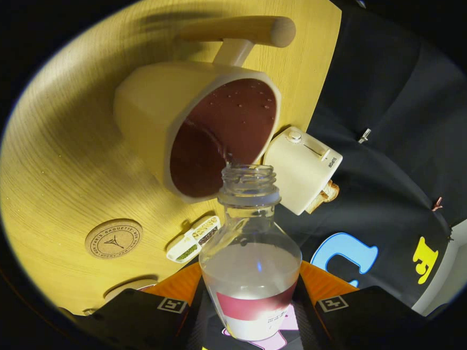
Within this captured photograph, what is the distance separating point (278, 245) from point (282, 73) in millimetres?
320

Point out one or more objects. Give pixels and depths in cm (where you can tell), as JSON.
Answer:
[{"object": "cup", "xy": [207, 130]}, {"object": "bottle", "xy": [249, 265], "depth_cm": 8.0}, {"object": "worktop", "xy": [68, 147]}]

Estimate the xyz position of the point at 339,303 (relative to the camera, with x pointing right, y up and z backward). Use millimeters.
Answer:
(50, -72, -50)

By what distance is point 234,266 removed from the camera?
8.2cm

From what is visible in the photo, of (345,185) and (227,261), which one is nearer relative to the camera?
(227,261)

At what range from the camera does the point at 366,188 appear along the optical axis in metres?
0.72

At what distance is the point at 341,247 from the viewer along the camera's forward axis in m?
0.56

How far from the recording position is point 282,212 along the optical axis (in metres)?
0.68

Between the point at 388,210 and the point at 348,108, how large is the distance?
71.3 cm

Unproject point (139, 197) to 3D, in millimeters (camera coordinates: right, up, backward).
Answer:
(-126, -31, -208)

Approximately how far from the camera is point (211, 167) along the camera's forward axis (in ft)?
0.37

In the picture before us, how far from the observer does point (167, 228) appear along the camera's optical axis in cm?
30.1

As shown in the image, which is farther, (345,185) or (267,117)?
(345,185)

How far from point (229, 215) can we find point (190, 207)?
0.820ft

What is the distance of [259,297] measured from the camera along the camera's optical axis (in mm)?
74

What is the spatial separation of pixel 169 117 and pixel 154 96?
0.055ft

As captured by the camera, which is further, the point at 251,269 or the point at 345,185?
the point at 345,185

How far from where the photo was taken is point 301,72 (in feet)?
0.98
